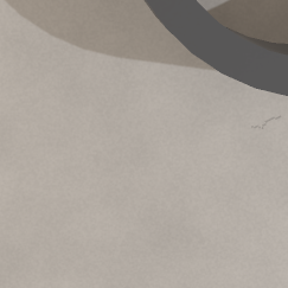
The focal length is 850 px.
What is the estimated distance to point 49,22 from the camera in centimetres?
20.9

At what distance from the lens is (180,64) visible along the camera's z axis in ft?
0.704

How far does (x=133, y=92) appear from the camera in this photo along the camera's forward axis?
215mm

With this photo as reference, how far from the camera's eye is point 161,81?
0.215 meters

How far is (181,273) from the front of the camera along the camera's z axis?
229 millimetres

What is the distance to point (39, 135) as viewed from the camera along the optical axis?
0.710 feet

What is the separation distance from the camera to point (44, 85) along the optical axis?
21.3cm
